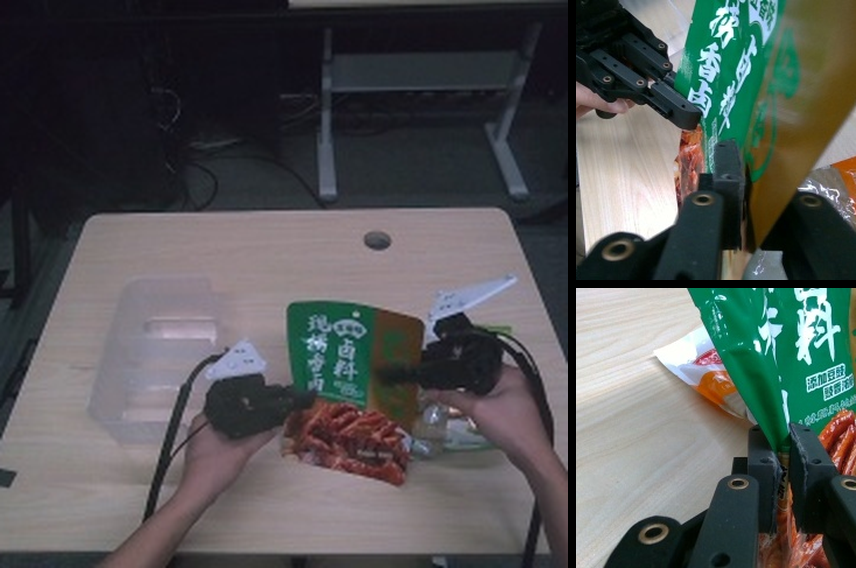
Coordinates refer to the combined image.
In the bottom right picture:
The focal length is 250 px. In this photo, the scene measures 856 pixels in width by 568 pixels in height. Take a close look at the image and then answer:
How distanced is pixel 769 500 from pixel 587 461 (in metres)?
0.14

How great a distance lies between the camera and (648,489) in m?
0.17

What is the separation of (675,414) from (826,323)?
0.14 m

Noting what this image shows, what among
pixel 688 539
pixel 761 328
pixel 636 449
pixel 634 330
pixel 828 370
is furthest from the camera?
pixel 634 330

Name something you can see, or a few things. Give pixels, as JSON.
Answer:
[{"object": "green film", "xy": [781, 455]}]

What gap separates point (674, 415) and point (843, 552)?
0.577 feet

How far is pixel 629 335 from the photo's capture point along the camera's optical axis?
28.7 centimetres

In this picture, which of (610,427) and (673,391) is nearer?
(610,427)

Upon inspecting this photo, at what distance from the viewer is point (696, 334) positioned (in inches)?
11.54

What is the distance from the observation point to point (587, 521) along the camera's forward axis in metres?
0.15

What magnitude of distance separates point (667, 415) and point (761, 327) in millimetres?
144

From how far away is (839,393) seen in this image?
12.3 centimetres

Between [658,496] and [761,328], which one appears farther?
[658,496]

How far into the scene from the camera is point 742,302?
8.3 cm

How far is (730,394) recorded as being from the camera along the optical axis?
21.0 centimetres

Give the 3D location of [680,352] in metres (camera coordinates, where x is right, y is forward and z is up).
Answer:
(-0.036, 0.275, 0.079)

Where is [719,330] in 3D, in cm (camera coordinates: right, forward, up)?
(0.1, 8.4, 3.2)

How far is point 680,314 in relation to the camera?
1.123ft
